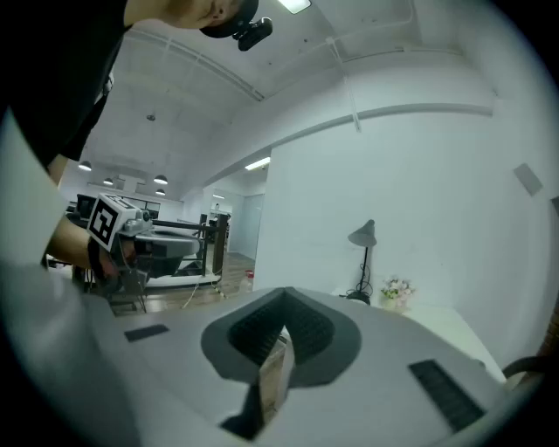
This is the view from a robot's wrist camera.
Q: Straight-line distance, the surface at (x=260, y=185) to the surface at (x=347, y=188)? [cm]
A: I'd say 377.7 centimeters.
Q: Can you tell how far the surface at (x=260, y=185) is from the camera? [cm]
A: About 432.8 centimeters from the camera.
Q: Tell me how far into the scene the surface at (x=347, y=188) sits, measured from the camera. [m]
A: Maybe 0.912 meters.
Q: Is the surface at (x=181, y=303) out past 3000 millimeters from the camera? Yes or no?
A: no
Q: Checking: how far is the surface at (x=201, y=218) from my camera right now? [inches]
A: Estimated at 123.9 inches.
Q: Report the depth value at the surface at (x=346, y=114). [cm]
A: It's about 90.7 centimeters away.
